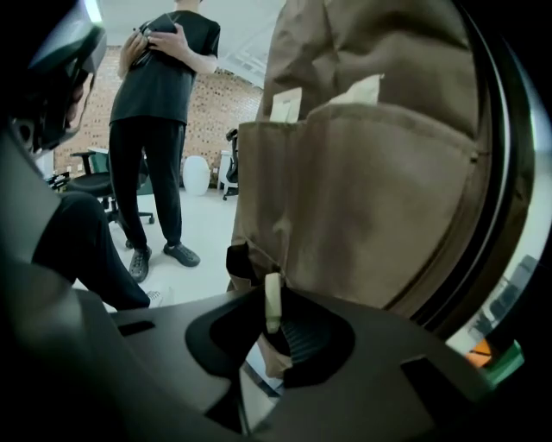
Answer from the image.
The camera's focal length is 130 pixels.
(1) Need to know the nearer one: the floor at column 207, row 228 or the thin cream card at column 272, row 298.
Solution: the thin cream card
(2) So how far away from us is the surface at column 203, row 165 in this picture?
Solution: 2.13 m
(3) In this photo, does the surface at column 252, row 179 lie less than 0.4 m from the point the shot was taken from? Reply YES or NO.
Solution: YES
